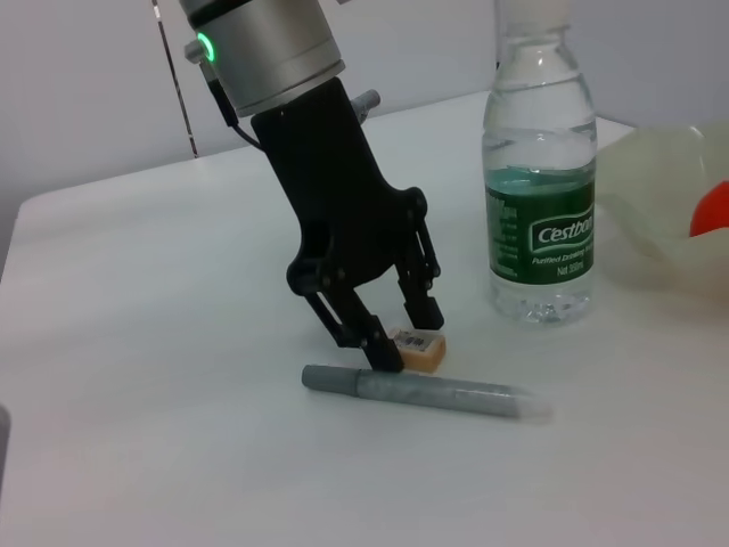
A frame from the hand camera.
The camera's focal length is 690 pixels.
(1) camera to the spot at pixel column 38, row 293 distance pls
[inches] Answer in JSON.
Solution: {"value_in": 21.5}
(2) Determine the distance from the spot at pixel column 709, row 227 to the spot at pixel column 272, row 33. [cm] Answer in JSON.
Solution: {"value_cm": 28.0}
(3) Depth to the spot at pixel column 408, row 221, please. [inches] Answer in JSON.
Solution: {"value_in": 13.9}
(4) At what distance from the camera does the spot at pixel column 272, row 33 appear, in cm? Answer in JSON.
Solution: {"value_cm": 29.8}
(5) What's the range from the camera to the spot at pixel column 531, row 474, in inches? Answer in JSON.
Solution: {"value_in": 12.0}
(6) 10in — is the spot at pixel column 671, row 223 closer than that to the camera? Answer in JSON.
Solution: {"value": false}
